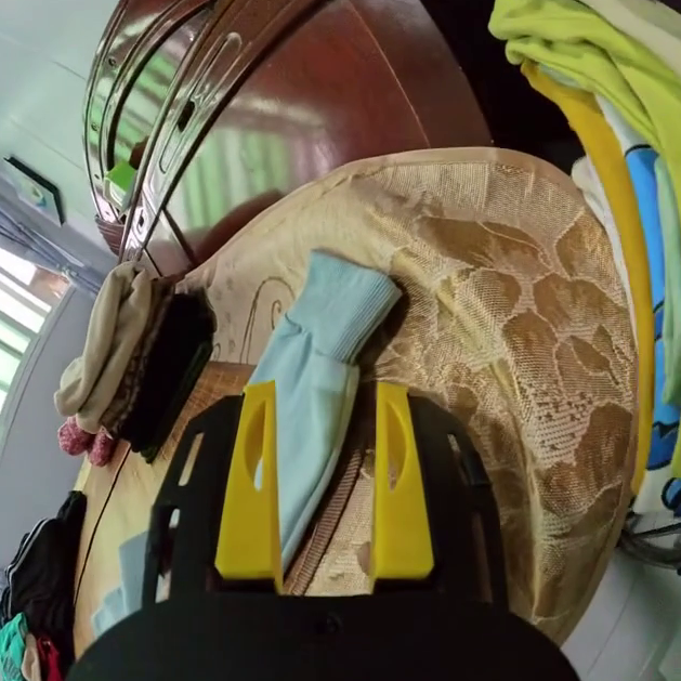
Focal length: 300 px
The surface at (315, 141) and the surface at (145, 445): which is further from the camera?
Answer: surface at (145, 445)
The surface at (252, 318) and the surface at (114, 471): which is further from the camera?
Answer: surface at (114, 471)
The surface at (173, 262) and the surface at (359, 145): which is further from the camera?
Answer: surface at (173, 262)
